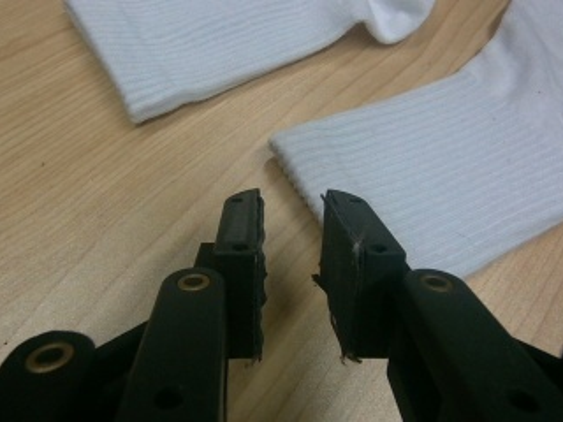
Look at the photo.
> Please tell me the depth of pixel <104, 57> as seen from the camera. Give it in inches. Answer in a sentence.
Pixel <104, 57> lies at roughly 5.6 inches from the camera.
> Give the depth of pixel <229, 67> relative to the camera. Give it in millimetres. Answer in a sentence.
The distance from the camera to pixel <229, 67> is 152 millimetres.
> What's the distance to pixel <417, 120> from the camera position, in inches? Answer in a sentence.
From the lens, pixel <417, 120> is about 6.0 inches away.
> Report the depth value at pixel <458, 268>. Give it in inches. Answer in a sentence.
From the lens, pixel <458, 268> is about 5.1 inches away.
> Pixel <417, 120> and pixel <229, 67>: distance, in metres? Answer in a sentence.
The straight-line distance between pixel <417, 120> and pixel <229, 67> is 0.077 metres.
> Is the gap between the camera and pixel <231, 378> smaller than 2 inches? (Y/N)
N
